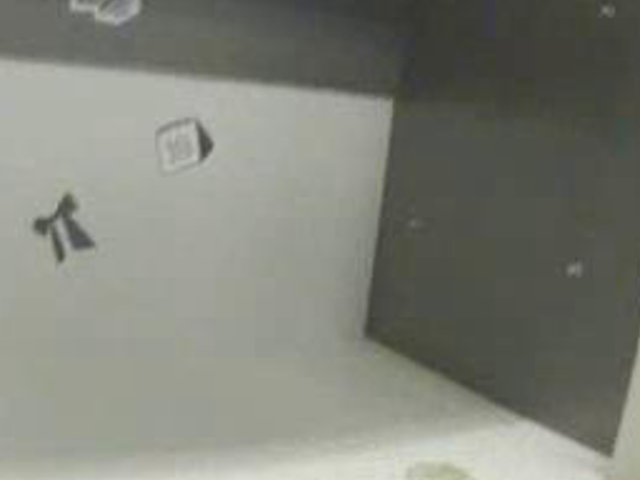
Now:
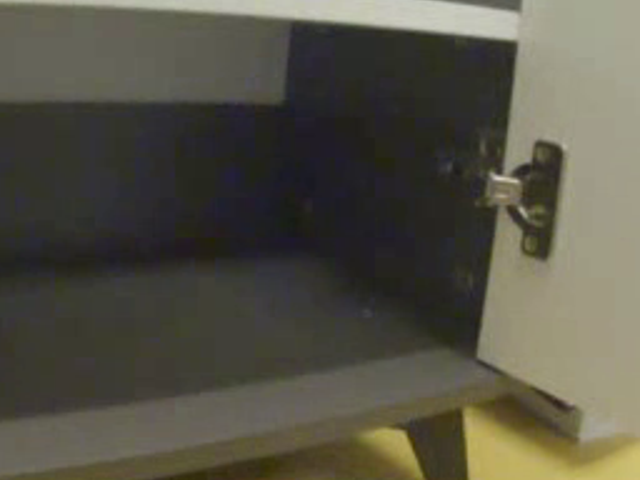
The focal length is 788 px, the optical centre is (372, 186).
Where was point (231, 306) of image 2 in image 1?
out of view
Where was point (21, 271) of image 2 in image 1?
out of view
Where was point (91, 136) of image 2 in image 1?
out of view
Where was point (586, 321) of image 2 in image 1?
out of view
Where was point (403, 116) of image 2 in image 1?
out of view
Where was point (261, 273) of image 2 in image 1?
out of view
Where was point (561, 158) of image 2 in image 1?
out of view
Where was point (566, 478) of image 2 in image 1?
out of view
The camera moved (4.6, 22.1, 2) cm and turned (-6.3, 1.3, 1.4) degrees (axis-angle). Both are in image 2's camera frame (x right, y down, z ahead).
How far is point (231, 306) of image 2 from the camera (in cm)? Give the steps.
Same point in image 1: out of view, so can't triangulate
Estimated depth ≈ 45.6 cm
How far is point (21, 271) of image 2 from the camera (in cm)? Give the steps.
Same point in image 1: out of view, so can't triangulate
Estimated depth ≈ 48.4 cm
